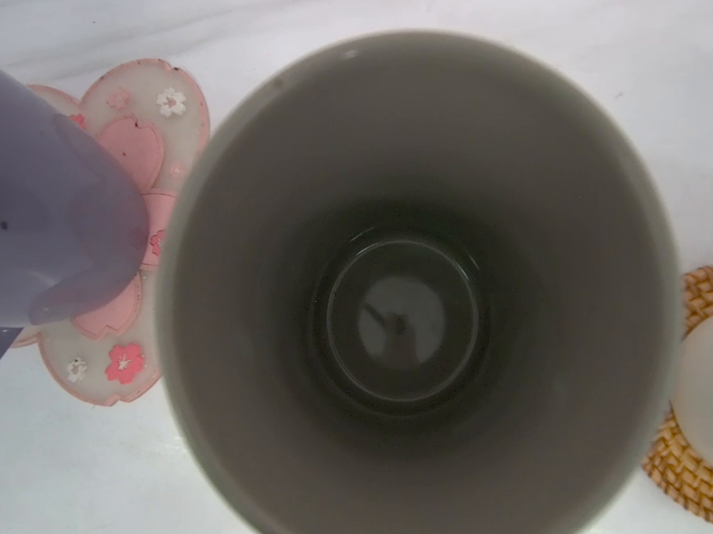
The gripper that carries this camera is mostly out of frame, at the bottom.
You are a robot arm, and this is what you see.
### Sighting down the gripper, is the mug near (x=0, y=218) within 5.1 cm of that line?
no

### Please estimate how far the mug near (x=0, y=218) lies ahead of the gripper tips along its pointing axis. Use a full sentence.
Measured along the approach axis, the fingertips are short of the mug near (x=0, y=218) by 4.3 cm.

